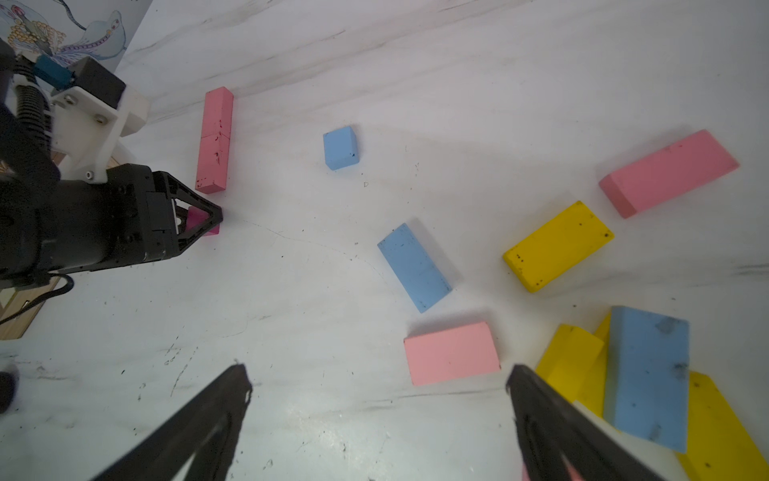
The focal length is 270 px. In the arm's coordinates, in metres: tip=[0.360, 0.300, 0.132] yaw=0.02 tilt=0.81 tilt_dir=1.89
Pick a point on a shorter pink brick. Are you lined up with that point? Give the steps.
Shorter pink brick: pixel (451, 353)
Going straight down, the gripper lands at: (419, 352)
Offset right in the image ≈ 0.022 m
Offset up in the image ≈ 0.000 m
Image right, in the arm's axes = (cos(yaw), sin(yaw)) = (cos(0.02), sin(0.02)) = (1.000, 0.020)
Image up, in the arm's axes = (-sin(yaw), cos(yaw)) = (-0.020, 1.000)
Move = offset right × image right + offset up × image up = 0.022 × (1.000, 0.020) + 0.000 × (-0.020, 1.000) = (0.022, 0.000) m
Target = tip + move = (0.360, 0.300) + (0.022, 0.000) = (0.382, 0.300) m
Length of the move = √(0.022² + 0.000²) = 0.022 m
Lined up (within 0.02 m)? 0.022 ≥ 0.02, so no
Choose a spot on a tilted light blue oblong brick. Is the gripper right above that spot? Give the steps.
Tilted light blue oblong brick: pixel (647, 374)
Going straight down, the gripper lands at: (419, 352)
Offset right in the image ≈ 0.122 m
Offset up in the image ≈ -0.004 m
Image right, in the arm's axes = (cos(yaw), sin(yaw)) = (cos(0.02), sin(0.02)) = (1.000, 0.020)
Image up, in the arm's axes = (-sin(yaw), cos(yaw)) = (-0.020, 1.000)
Move = offset right × image right + offset up × image up = 0.122 × (1.000, 0.020) + (-0.004) × (-0.020, 1.000) = (0.122, -0.002) m
Target = tip + move = (0.360, 0.300) + (0.122, -0.002) = (0.482, 0.298) m
Length of the move = √(0.122² + (-0.002)²) = 0.122 m
Lined up (within 0.02 m)? 0.122 ≥ 0.02, so no
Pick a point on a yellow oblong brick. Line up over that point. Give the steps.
Yellow oblong brick: pixel (557, 245)
Going straight down, the gripper lands at: (419, 352)
Offset right in the image ≈ 0.096 m
Offset up in the image ≈ 0.065 m
Image right, in the arm's axes = (cos(yaw), sin(yaw)) = (cos(0.02), sin(0.02)) = (1.000, 0.020)
Image up, in the arm's axes = (-sin(yaw), cos(yaw)) = (-0.020, 1.000)
Move = offset right × image right + offset up × image up = 0.096 × (1.000, 0.020) + 0.065 × (-0.020, 1.000) = (0.095, 0.067) m
Target = tip + move = (0.360, 0.300) + (0.095, 0.067) = (0.455, 0.367) m
Length of the move = √(0.095² + 0.067²) = 0.116 m
Lined up already (within 0.02 m)? 0.116 ≥ 0.02, so no
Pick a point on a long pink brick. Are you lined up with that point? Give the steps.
Long pink brick: pixel (667, 172)
Going straight down, the gripper lands at: (419, 352)
Offset right in the image ≈ 0.164 m
Offset up in the image ≈ 0.106 m
Image right, in the arm's axes = (cos(yaw), sin(yaw)) = (cos(0.02), sin(0.02)) = (1.000, 0.020)
Image up, in the arm's axes = (-sin(yaw), cos(yaw)) = (-0.020, 1.000)
Move = offset right × image right + offset up × image up = 0.164 × (1.000, 0.020) + 0.106 × (-0.020, 1.000) = (0.162, 0.109) m
Target = tip + move = (0.360, 0.300) + (0.162, 0.109) = (0.522, 0.409) m
Length of the move = √(0.162² + 0.109²) = 0.195 m
Lined up (within 0.02 m)? 0.195 ≥ 0.02, so no
